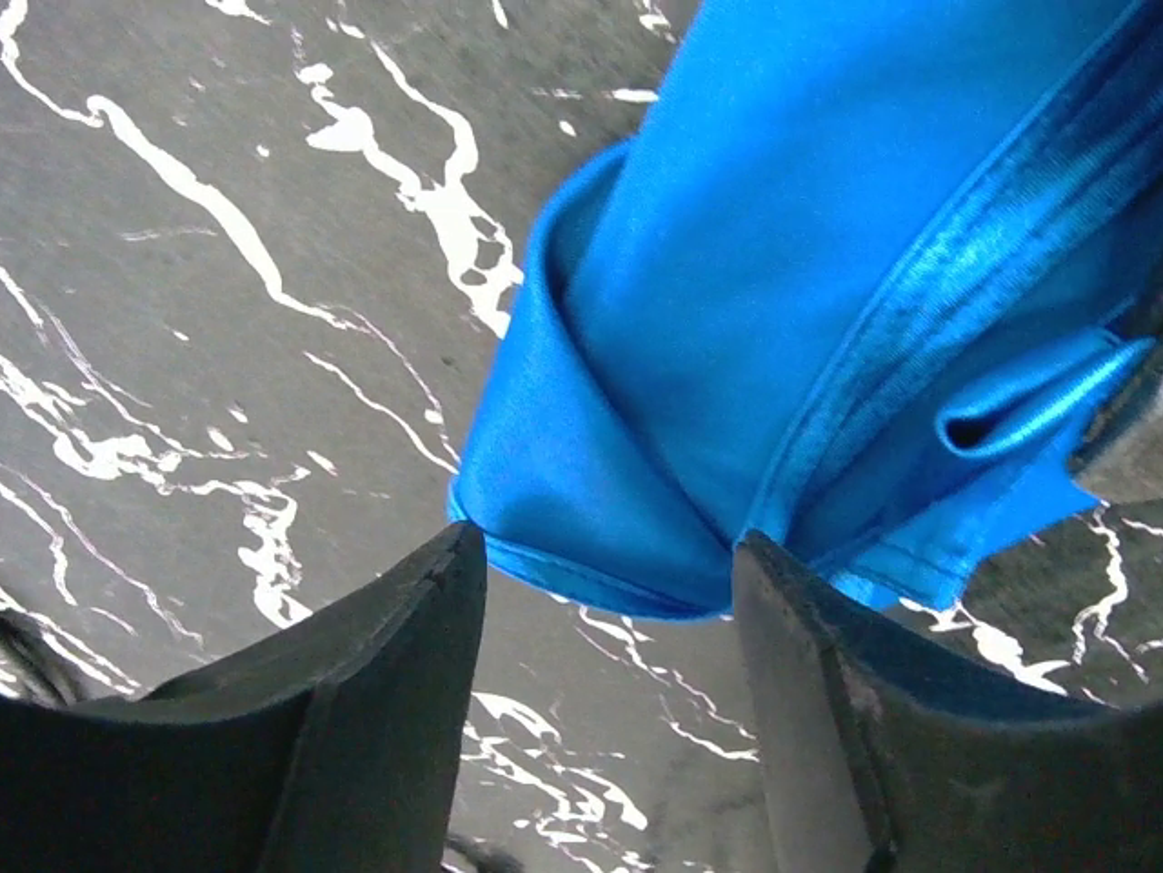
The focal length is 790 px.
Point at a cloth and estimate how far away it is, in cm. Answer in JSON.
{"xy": [811, 362], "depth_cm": 14.7}
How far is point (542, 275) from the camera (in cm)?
14.4
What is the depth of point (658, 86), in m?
0.134
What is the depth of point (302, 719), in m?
0.063
